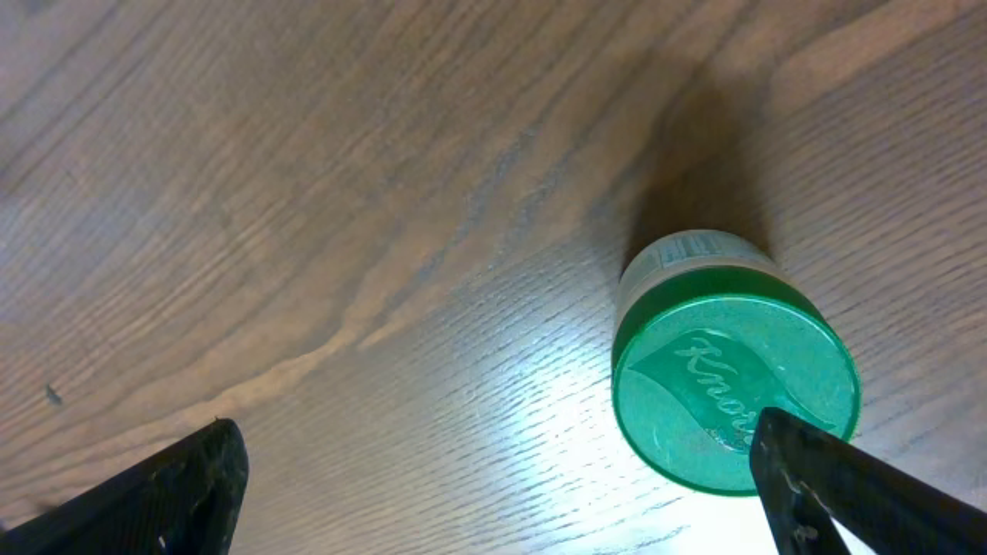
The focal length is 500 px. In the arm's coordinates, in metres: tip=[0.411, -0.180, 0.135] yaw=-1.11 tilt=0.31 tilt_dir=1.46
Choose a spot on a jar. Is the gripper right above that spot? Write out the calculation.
Jar: pixel (734, 378)
Spot straight below the gripper: (572, 272)
Error right in the picture ~ 0.054 m
Error up in the picture ~ -0.006 m
Picture right, in the arm's axes = (cos(yaw), sin(yaw)) = (cos(-1.11), sin(-1.11)) = (0.445, -0.896)
Picture up, in the arm's axes = (-sin(yaw), cos(yaw)) = (0.896, 0.445)
Move = error right * picture right + error up * picture up = 0.054 * (0.445, -0.896) + (-0.006) * (0.896, 0.445) = (0.019, -0.051) m
New position = tip + move = (0.411, -0.180) + (0.019, -0.051) = (0.430, -0.231) m
Distance to move = sqrt(0.019**2 + (-0.051)**2) = 0.054 m
Lined up (within 0.02 m)? 0.054 >= 0.02, so no
